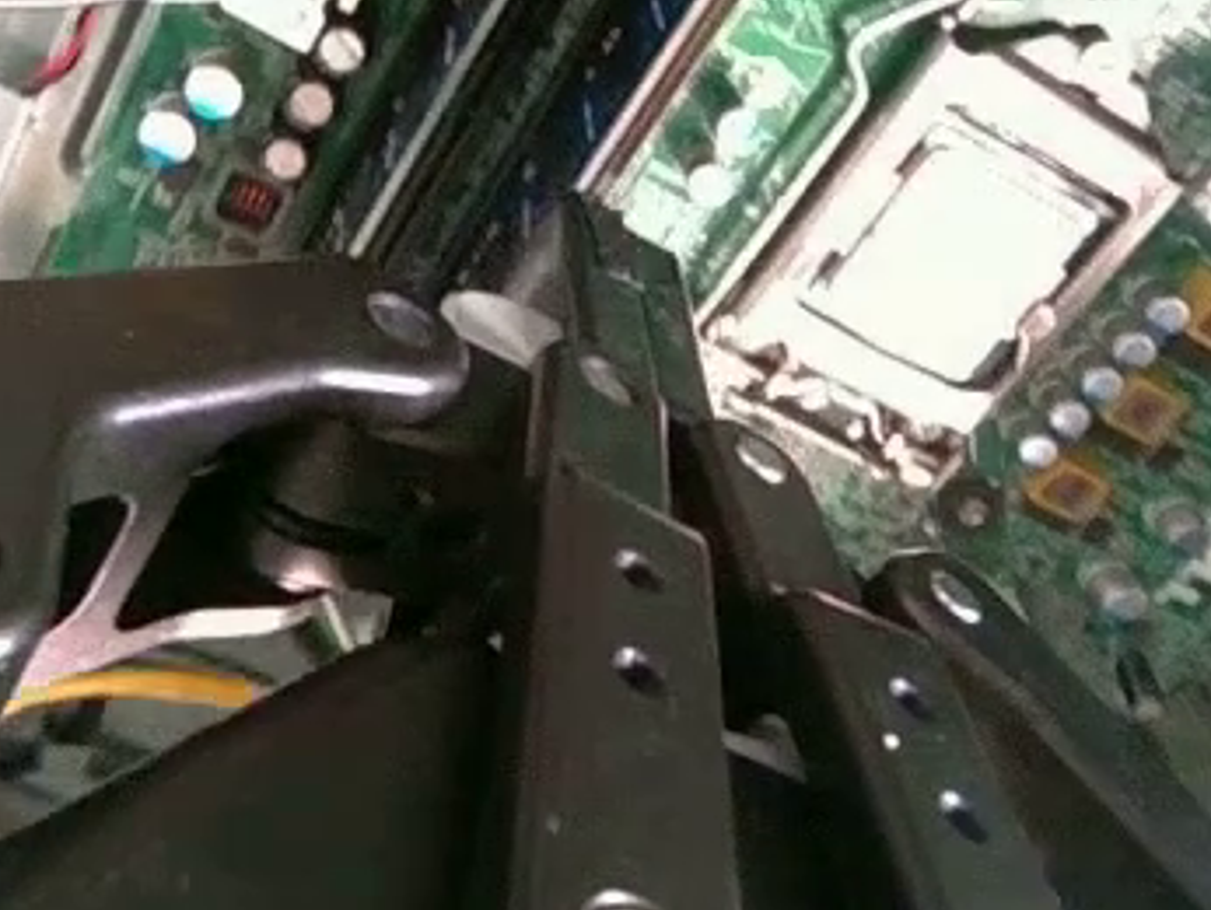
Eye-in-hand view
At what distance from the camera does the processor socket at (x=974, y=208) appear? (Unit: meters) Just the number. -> 0.202
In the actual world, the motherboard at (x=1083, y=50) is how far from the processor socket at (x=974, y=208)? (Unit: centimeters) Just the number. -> 2.6
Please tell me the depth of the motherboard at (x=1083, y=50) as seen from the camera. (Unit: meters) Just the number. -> 0.193
